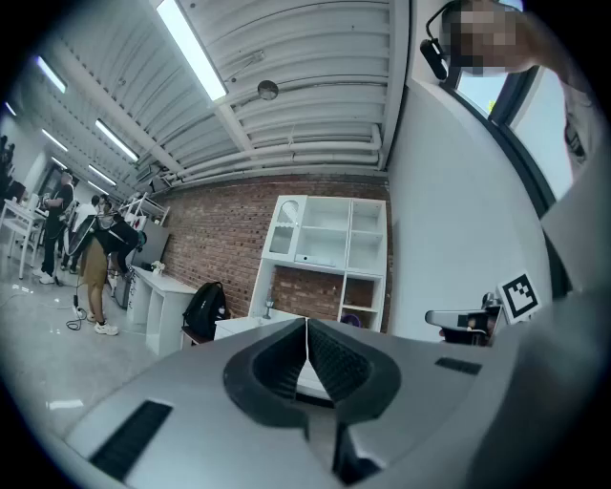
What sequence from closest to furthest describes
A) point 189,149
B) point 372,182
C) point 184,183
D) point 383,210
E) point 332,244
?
point 383,210, point 332,244, point 372,182, point 189,149, point 184,183

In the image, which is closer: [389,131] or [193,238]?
[389,131]

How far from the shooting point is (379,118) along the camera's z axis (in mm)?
1244

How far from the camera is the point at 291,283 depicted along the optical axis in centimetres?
145.8

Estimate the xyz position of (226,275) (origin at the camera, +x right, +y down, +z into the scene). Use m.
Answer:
(-0.995, 0.367, 1.677)

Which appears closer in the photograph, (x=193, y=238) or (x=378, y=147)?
(x=378, y=147)

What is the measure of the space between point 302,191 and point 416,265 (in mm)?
1519

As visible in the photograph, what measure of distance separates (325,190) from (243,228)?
1.171 meters

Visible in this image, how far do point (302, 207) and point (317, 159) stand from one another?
2.495 ft

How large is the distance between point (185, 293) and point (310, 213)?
168.1 centimetres

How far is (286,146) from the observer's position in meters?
1.521

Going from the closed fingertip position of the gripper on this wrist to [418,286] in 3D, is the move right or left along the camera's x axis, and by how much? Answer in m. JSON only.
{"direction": "right", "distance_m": 0.756}

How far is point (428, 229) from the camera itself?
78.3 centimetres

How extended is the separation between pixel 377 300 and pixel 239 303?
143.3 centimetres

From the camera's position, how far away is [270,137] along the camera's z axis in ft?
5.902

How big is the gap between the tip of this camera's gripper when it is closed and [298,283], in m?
1.374

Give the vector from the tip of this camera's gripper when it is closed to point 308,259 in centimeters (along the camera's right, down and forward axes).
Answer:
(1.6, 5.1, 104.8)

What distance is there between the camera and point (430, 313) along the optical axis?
19.8cm

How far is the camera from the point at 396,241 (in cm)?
130.4

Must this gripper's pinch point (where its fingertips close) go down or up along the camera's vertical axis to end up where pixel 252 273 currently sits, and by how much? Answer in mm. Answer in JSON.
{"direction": "down", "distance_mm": 261}

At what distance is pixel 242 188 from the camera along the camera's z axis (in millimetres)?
2126

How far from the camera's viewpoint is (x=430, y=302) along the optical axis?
66.1 cm

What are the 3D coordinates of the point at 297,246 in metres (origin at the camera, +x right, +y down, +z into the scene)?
(-0.072, 0.004, 1.232)

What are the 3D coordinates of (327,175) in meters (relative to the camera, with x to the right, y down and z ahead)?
(0.298, -0.962, 1.829)

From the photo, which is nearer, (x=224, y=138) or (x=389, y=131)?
(x=389, y=131)

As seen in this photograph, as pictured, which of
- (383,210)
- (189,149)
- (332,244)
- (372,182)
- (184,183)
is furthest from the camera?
(184,183)

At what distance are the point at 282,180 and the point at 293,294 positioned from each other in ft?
5.158
